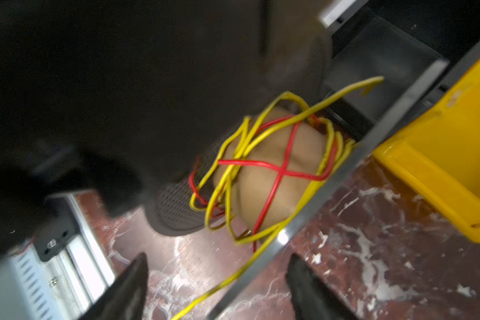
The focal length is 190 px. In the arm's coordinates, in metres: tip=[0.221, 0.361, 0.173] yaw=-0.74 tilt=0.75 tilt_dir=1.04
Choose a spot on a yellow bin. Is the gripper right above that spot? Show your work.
Yellow bin: at (429, 161)
Spot straight below the gripper: (237, 226)
Error right in the picture ≈ 0.198 m
Error up in the picture ≈ 0.063 m
Picture right, in the arm's axes = (cos(yaw), sin(yaw)) = (cos(-0.74), sin(-0.74)) = (0.738, -0.674)
Picture up, in the arm's axes = (-sin(yaw), cos(yaw)) = (0.674, 0.738)
Move = error right × picture right + error up × picture up = 0.198 × (0.738, -0.674) + 0.063 × (0.674, 0.738) = (0.189, -0.087) m
New position = tip + move = (0.221, 0.361) + (0.189, -0.087) = (0.410, 0.274) m
Distance to move = √(0.189² + (-0.087)²) = 0.208 m
Lined up (within 0.02 m)? 0.208 ≥ 0.02, so no
